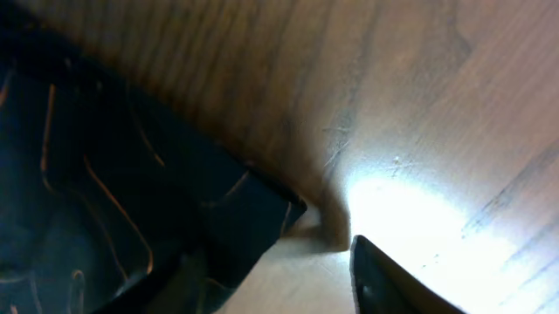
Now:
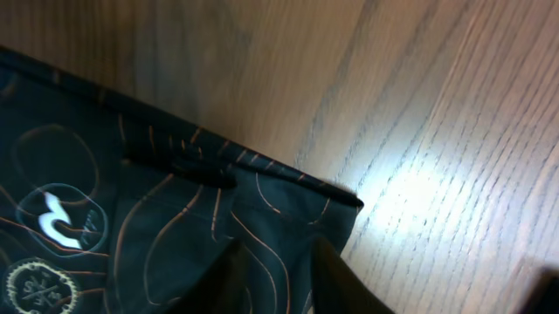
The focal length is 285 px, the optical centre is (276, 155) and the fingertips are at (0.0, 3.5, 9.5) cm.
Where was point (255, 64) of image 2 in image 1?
[461, 91]
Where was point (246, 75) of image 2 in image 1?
[442, 102]
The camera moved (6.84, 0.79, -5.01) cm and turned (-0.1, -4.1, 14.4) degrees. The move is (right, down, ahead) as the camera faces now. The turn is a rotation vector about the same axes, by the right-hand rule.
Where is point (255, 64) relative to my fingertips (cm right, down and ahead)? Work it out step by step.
Same point in image 1: (461, 91)
Lens distortion: small
Corrected for the turn = (461, 91) rotated by (0.1, 4.1, -14.4) degrees = (468, 39)
Shift in x = 468 - 255 = 213 px
Pixels from centre = 468 - 276 = 192 px
Depth = (focal length * move right - pixels from centre * move ahead) / shift = (285 * 6.84 - 192 * (-5.01)) / 213 = (1949.4 - (-961.92)) / 213 = 2911.32 / 213 = 13.7 cm
Right of the camera = (x - centre x) * depth / focal length = (255 - 276) * 13.7 / 285 = -1.0 cm
Down from the camera = (y - centre y) * depth / focal length = (64 - 155) * 13.7 / 285 = -4.4 cm
From the fingertips = (right, down, depth) - fingertips = (-1.0, -4.4, 13.7) - (0.0, 3.5, 9.5) = (-1.0, -7.9, 4.2) cm
Is that point where the fingertips would close? no
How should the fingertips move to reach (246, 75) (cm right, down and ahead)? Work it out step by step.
Same point in image 1: (442, 102)
Lens distortion: small
Corrected for the turn = (442, 102) rotated by (0.1, 4.1, -14.4) degrees = (451, 55)
Shift in x = 451 - 246 = 205 px
Pixels from centre = 451 - 276 = 175 px
Depth = (focal length * move right - pixels from centre * move ahead) / shift = (285 * 6.84 - 175 * (-5.01)) / 205 = (1949.4 - (-876.75)) / 205 = 2826.15 / 205 = 13.8 cm
Right of the camera = (x - centre x) * depth / focal length = (246 - 276) * 13.8 / 285 = -1.5 cm
Down from the camera = (y - centre y) * depth / focal length = (75 - 155) * 13.8 / 285 = -3.9 cm
From the fingertips = (right, down, depth) - fingertips = (-1.5, -3.9, 13.8) - (0.0, 3.5, 9.5) = (-1.5, -7.4, 4.3) cm
Is that point where the fingertips would close? no
